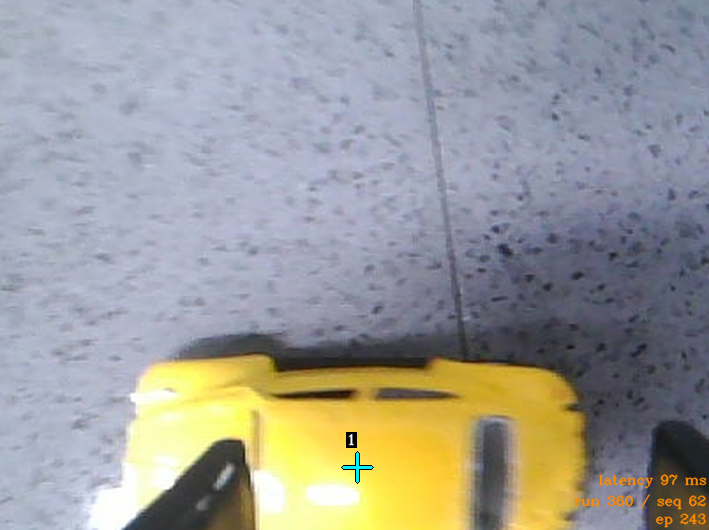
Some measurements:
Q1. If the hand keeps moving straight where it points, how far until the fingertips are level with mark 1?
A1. 5.0 cm

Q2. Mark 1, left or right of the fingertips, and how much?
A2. 2.1 cm left

